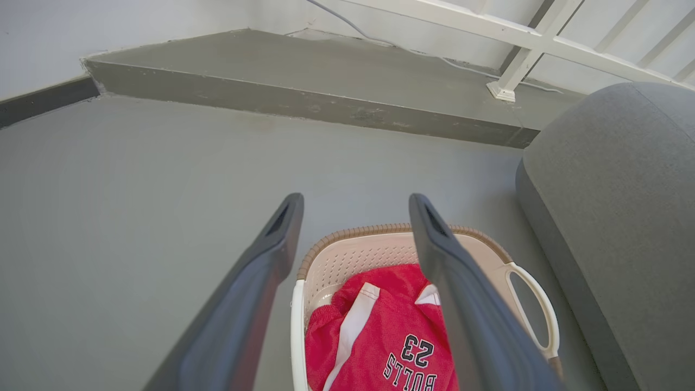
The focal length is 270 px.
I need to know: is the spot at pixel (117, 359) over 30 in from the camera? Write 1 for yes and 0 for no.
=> 0
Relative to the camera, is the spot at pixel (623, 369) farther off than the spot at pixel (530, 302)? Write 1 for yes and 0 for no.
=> 0
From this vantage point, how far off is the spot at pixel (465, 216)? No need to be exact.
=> Maybe 22 in.
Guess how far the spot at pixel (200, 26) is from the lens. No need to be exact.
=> Depth: 23 in.
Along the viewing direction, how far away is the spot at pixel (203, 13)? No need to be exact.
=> Roughly 23 in from the viewpoint.
